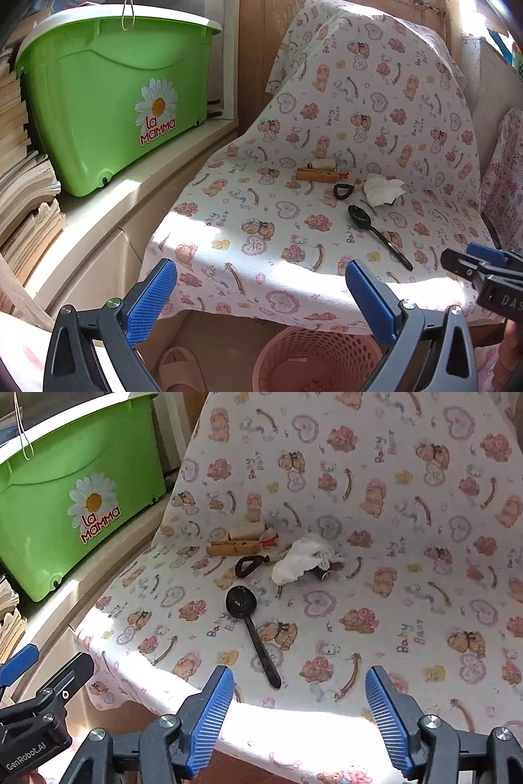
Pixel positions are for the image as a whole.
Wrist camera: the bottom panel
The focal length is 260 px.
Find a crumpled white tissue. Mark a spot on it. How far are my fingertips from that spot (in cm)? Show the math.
Where the fingertips would meet: pixel (302, 674), depth ≈ 12.9 cm
Crumpled white tissue: pixel (302, 563), depth ≈ 24.0 cm
Forward = object depth - fingertip depth = 24.0 - 12.9 = 11.1 cm
Right of the fingertips ≈ 0.1 cm
Down from the fingertips ≈ -7.4 cm
Distance = √(forward² + right² + down²) = √(11.1² + 0.1² + (-7.4)²) = 13.3 cm
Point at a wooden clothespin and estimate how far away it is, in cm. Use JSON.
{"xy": [233, 548], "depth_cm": 31.6}
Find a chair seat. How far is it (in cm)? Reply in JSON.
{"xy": [384, 614], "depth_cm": 22.6}
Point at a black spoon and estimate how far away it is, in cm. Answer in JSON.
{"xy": [242, 602], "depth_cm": 24.5}
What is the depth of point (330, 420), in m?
0.229
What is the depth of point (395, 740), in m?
0.075
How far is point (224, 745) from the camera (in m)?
0.163
